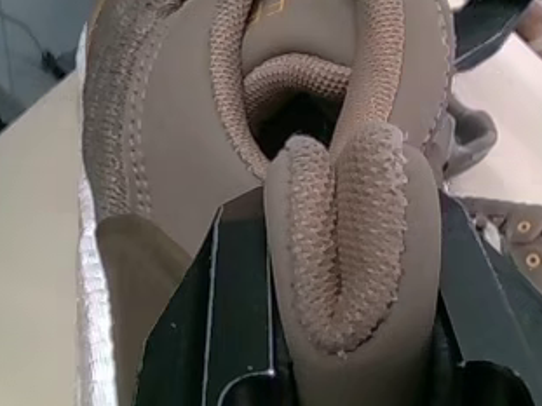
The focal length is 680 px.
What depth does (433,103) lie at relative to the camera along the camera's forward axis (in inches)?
3.61

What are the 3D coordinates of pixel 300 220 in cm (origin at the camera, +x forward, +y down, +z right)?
(7.1, 0.2, 0.3)

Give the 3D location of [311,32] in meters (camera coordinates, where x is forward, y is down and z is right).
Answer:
(0.106, -0.027, 0.006)

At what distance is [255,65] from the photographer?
10.9 cm

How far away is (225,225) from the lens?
0.078 meters

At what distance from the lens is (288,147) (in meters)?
0.081

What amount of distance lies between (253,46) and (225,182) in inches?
0.99

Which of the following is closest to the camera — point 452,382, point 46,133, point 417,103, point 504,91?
point 452,382

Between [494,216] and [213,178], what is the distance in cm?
42.3

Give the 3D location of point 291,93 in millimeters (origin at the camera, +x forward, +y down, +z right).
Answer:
(107, -17, 3)

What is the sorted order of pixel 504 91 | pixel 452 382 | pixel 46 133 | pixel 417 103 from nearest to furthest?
pixel 452 382
pixel 417 103
pixel 46 133
pixel 504 91

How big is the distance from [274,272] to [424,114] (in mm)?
35

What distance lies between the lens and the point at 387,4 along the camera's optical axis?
9.7cm

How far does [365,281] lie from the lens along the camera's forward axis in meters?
0.064

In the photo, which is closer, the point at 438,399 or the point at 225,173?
the point at 438,399

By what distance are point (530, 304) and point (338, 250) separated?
0.063ft

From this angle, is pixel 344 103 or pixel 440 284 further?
pixel 344 103

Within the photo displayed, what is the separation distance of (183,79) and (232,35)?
10 millimetres

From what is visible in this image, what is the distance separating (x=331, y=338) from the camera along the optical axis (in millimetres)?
63

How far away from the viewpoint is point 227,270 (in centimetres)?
6.9

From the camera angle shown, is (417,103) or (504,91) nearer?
(417,103)

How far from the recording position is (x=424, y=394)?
6.6cm

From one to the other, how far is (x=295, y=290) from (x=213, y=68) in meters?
0.049
